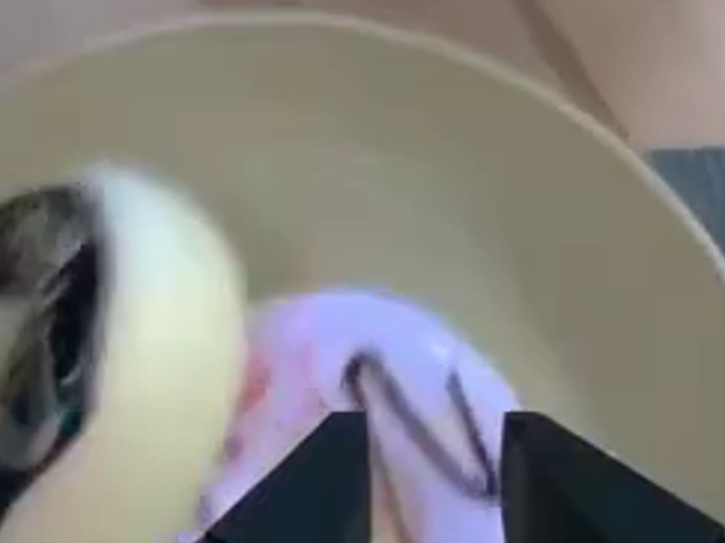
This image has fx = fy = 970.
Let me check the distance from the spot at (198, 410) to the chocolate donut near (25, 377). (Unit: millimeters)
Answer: about 26mm
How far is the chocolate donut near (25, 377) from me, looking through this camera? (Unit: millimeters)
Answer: about 139mm
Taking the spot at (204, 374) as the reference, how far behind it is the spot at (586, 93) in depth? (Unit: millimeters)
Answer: about 71mm
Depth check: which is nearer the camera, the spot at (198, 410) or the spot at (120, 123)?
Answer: the spot at (198, 410)
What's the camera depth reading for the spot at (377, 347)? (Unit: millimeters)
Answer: about 159mm
